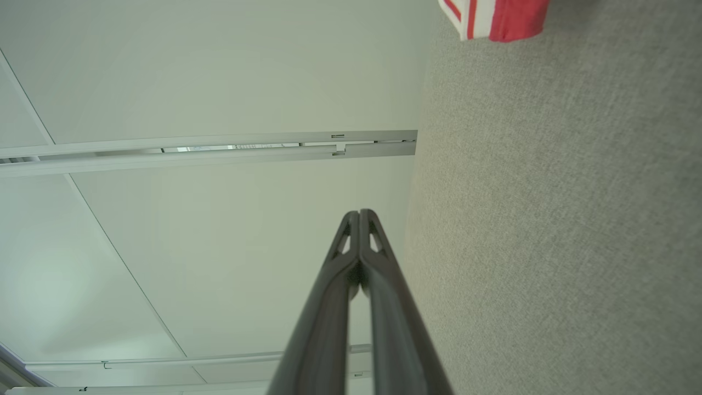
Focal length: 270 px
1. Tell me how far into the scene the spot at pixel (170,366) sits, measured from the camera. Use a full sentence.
From the lens, the spot at pixel (170,366) is about 1.230 metres away.
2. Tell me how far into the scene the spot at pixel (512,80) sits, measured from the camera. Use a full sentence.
From the lens, the spot at pixel (512,80) is about 0.181 metres away.
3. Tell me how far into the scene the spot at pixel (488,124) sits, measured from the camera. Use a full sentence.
From the lens, the spot at pixel (488,124) is about 0.210 metres away.
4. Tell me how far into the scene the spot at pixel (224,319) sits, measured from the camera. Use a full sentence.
From the lens, the spot at pixel (224,319) is about 1.085 metres away.
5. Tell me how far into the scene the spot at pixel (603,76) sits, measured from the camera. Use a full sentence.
From the lens, the spot at pixel (603,76) is about 0.120 metres away.
